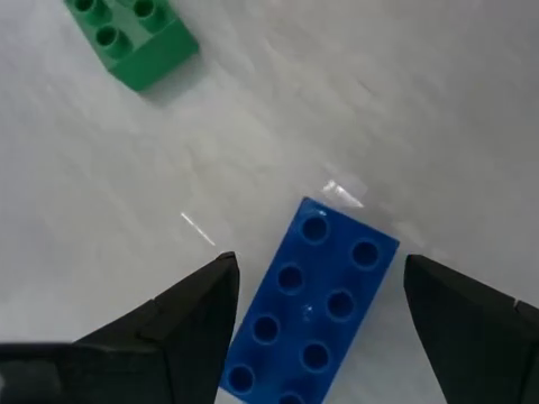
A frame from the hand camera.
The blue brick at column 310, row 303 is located 0.011 m from the end effector's fingertips.
